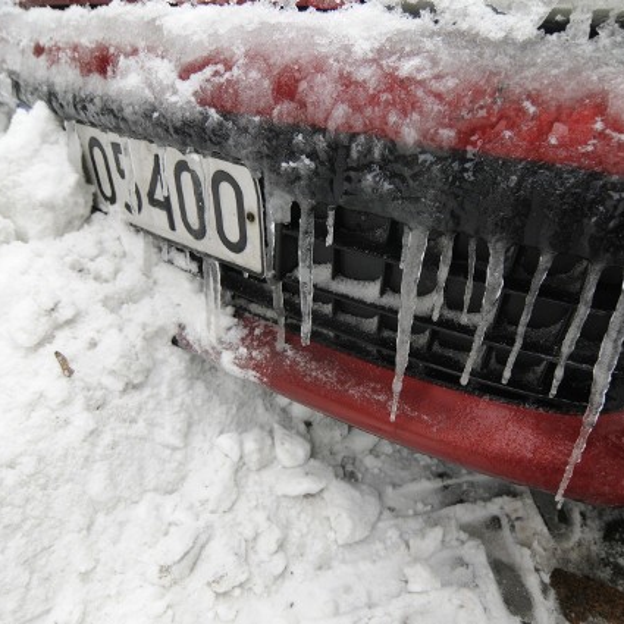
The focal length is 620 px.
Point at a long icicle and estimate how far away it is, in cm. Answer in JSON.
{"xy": [607, 366], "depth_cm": 60.9}
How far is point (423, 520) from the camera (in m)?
0.907
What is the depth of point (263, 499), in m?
0.871
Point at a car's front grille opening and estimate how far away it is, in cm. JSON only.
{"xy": [451, 335], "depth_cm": 71.2}
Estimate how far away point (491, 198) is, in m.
0.562
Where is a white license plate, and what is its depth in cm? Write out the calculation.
Location: (179, 196)
Edge pixels: (75, 131), (262, 238)
Apparent span = √((262 − 75)² + (238 − 131)²) = 215 px
Physical span ≈ 27.4 cm
Depth = focal length × physical span ÷ apparent span = 620 × 27.4 ÷ 215 = 79.0 cm
